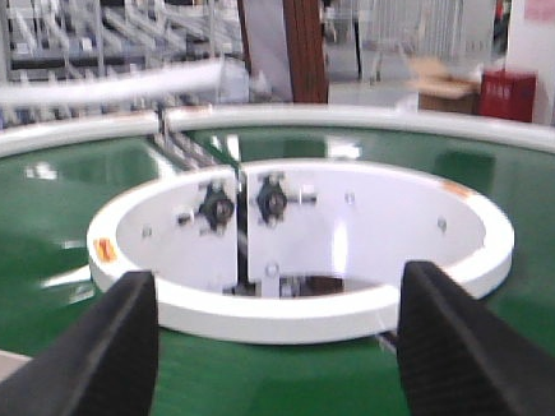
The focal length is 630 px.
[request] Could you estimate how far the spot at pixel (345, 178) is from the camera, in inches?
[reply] 48.3 inches
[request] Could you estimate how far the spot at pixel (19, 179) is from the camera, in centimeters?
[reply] 126.0 centimeters
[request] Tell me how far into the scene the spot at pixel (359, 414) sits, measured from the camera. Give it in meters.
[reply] 0.622 meters
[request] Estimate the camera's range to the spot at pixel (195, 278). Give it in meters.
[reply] 1.154 meters
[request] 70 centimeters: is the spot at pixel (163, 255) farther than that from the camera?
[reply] yes
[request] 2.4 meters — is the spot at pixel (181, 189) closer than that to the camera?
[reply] yes
